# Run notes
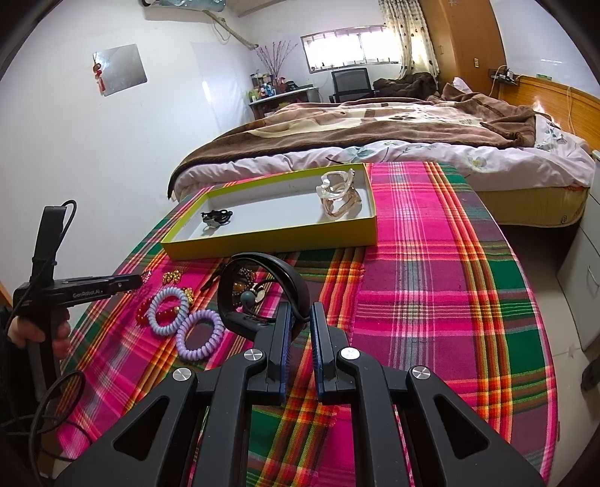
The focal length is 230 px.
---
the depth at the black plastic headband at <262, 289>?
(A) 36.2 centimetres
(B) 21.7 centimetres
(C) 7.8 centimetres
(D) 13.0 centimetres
B
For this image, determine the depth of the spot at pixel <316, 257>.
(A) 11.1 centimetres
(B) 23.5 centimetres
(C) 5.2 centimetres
B
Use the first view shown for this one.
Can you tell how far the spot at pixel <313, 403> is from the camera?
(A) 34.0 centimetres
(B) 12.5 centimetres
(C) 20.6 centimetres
B
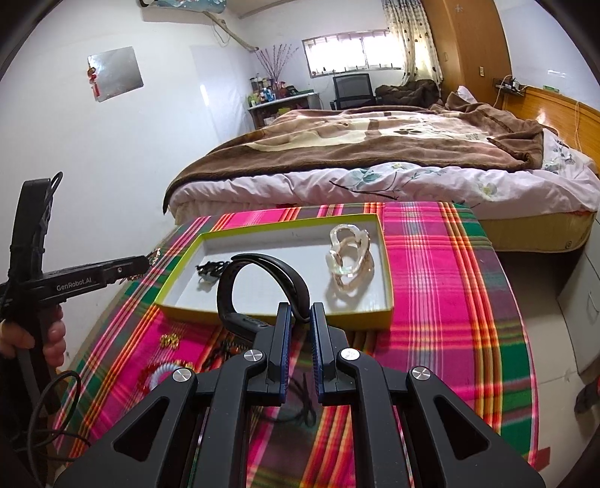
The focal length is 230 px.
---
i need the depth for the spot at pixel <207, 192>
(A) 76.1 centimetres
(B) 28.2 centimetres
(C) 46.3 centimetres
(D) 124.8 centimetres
A
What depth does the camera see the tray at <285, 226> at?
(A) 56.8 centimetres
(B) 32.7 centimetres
B
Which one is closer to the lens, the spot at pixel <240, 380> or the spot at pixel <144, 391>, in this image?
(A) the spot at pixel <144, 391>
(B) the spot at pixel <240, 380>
B
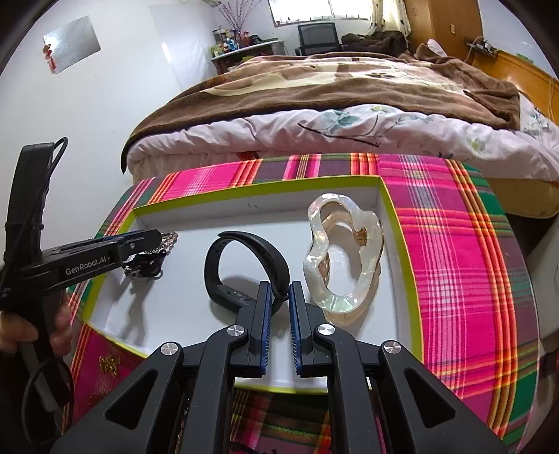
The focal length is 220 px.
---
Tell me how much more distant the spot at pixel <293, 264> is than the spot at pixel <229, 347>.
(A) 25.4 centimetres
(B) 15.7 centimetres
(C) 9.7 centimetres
C
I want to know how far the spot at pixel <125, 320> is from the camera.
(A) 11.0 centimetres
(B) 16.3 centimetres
B
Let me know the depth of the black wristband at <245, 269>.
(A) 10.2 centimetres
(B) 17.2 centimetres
B
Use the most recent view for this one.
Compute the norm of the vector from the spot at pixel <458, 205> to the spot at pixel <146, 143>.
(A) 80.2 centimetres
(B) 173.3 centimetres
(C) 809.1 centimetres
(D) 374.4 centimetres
A
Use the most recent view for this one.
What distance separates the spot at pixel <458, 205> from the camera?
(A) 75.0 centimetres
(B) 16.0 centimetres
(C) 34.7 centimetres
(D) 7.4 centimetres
B
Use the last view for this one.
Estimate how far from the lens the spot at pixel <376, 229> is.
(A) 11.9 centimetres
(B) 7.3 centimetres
A
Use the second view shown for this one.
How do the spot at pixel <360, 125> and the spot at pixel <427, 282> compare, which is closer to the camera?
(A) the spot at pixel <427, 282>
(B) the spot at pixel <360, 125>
A
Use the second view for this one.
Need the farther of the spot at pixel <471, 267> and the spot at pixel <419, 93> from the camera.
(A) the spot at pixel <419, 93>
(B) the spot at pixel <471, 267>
A
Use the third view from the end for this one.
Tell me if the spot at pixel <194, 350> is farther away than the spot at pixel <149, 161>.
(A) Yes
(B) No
B
